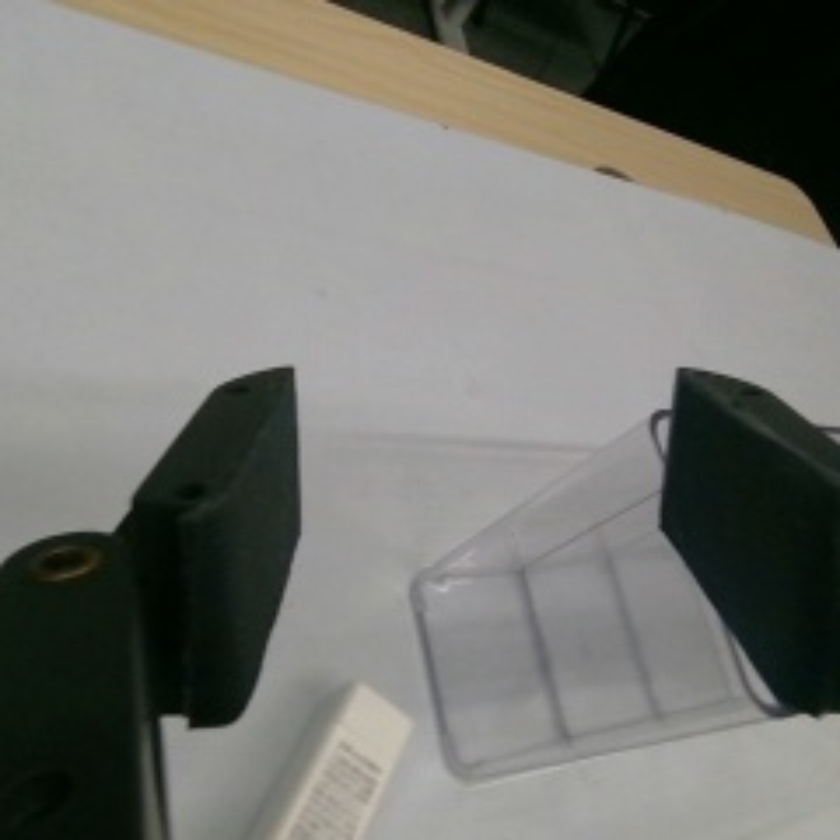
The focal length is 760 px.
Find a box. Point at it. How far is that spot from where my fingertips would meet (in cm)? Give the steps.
Where the fingertips would meet: at (501, 434), depth ≈ 11.2 cm
Box: at (334, 771), depth ≈ 16.8 cm
Forward = object depth - fingertip depth = 16.8 - 11.2 = 5.6 cm
Right of the fingertips ≈ -3.2 cm
Down from the fingertips ≈ 7.6 cm
Distance = √(forward² + right² + down²) = √(5.6² + (-3.2)² + 7.6²) = 10.0 cm
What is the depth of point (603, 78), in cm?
138.6
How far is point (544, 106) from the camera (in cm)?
44.9
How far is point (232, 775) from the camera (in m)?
0.177
